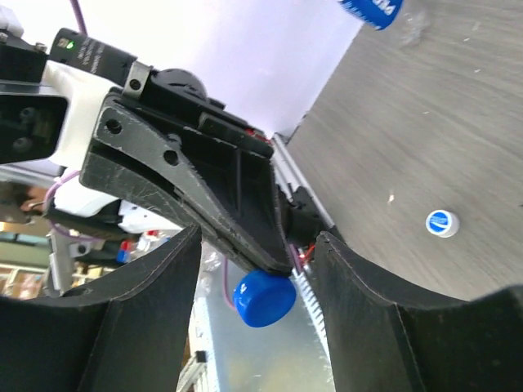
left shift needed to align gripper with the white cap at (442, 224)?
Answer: No
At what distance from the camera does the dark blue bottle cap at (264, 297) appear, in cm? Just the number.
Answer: 14.6
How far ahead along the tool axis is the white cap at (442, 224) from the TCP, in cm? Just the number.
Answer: 12.6
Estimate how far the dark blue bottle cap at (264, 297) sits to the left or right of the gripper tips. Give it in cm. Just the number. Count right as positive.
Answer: 0.4
